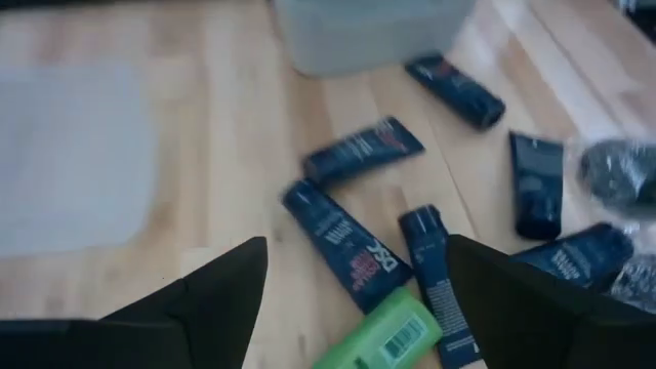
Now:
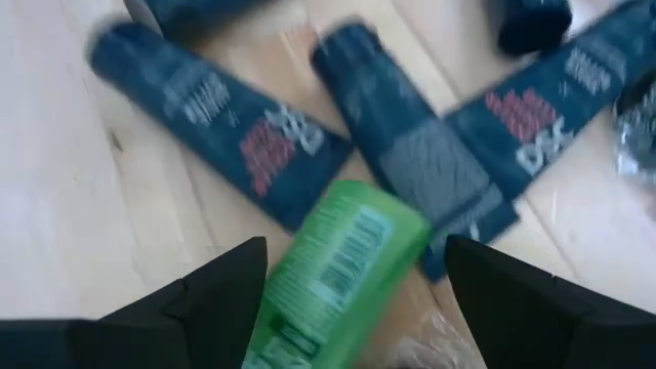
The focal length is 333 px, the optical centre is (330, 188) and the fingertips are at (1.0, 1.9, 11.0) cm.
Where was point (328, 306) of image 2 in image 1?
[386, 363]
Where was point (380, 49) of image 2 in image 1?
[440, 226]
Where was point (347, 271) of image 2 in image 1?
[400, 346]
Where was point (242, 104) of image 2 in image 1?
[357, 238]
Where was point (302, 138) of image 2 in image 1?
[385, 263]
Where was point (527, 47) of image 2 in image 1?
[533, 236]
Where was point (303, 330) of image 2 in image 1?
out of view
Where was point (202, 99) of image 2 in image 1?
[336, 232]
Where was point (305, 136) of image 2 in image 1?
[387, 262]
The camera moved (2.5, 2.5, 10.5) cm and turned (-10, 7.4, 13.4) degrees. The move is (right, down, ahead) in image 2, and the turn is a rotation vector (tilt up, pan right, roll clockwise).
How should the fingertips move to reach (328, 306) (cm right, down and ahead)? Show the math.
Same point in image 1: (386, 363)
Lens distortion: small
With the camera's turn undone = (386, 363) rotated by (10, -7.4, -13.4) degrees = (370, 281)
Parallax in x = 370 − 328 = 42 px
Pixels from centre = 370 − 330 = 40 px
Depth = (focal length × move right − pixels from centre × move ahead) ÷ parallax = (333 × 2.5 − 40 × 10.5) ÷ 42 = (832.5 − 420) ÷ 42 = 412.5 ÷ 42 = 9.8 cm
Right of the camera = (x − centre x) × depth ÷ focal length = (328 − 330) × 9.8 ÷ 333 = -0.1 cm
Down from the camera = (y − centre y) × depth ÷ focal length = (306 − 188) × 9.8 ÷ 333 = 3.5 cm
From the fingertips = (right, down, depth) − fingertips = (-0.1, 3.5, 9.8) − (1.0, 1.9, 11.0) = (-1.1, 1.6, -1.2) cm
Is that point where the fingertips would close? maybe
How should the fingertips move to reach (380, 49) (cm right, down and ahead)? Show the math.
Same point in image 1: (440, 226)
Lens distortion: small
With the camera's turn undone = (440, 226) rotated by (10, -7.4, -13.4) degrees = (393, 147)
Parallax in y = 147 − 49 = 98 px
Pixels from centre = 147 − 188 = -41 px
Depth = (focal length × move down − pixels from centre × move ahead) ÷ parallax = (333 × 2.5 − (-41) × 10.5) ÷ 98 = (832.5 − (-430.5)) ÷ 98 = 1263 ÷ 98 = 12.9 cm
Right of the camera = (x − centre x) × depth ÷ focal length = (380 − 330) × 12.9 ÷ 333 = 1.9 cm
Down from the camera = (y − centre y) × depth ÷ focal length = (49 − 188) × 12.9 ÷ 333 = -5.4 cm
From the fingertips = (right, down, depth) − fingertips = (1.9, -5.4, 12.9) − (1.0, 1.9, 11.0) = (0.9, -7.3, 1.9) cm
Is that point where the fingertips would close? no
